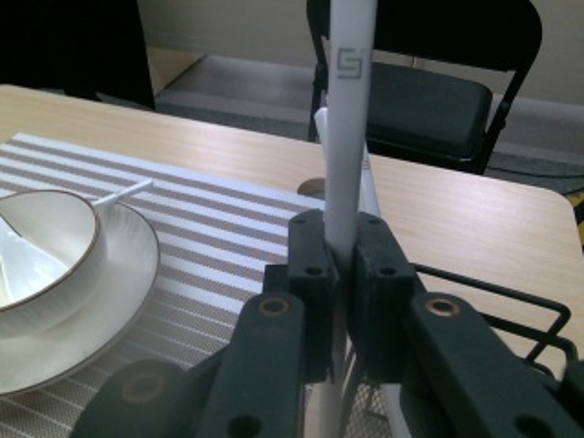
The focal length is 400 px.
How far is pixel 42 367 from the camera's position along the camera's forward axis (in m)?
0.276

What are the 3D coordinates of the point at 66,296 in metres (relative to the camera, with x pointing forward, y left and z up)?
(0.261, 0.148, -0.051)

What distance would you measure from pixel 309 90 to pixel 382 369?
6.499 ft

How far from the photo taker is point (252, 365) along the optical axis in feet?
0.190

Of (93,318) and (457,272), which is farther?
(457,272)

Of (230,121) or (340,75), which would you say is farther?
(230,121)

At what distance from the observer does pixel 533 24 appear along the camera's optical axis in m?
0.629

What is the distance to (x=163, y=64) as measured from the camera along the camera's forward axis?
1956mm

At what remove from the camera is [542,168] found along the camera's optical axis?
1471mm

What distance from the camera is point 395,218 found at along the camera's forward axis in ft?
1.277

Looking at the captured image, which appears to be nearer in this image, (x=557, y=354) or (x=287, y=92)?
(x=557, y=354)

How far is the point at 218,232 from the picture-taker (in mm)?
380

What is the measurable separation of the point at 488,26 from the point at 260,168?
1.685 ft

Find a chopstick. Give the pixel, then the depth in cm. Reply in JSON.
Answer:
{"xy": [349, 110], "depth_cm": 7.8}

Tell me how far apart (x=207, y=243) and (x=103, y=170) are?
0.176 metres

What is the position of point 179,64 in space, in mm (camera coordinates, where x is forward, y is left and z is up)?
(2078, 587, 809)

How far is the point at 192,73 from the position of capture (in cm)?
210.0

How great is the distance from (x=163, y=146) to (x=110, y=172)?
69mm
